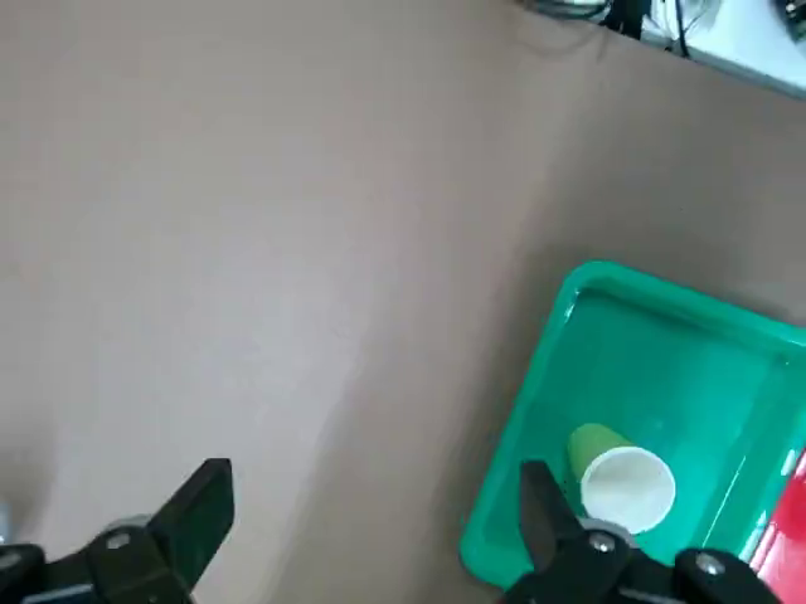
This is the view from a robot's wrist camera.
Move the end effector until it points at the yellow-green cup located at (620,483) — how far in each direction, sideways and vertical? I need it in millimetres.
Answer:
Right by 181 mm, down by 123 mm.
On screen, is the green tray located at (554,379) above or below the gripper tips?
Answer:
Above.
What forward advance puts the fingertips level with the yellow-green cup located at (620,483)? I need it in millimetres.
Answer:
232 mm.
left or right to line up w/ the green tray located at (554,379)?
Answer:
Right.
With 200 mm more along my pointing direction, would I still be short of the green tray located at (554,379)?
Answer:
Yep.
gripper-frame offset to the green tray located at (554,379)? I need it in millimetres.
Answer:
Right by 151 mm, down by 60 mm, forward by 325 mm.
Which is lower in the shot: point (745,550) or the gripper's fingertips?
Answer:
Point (745,550).
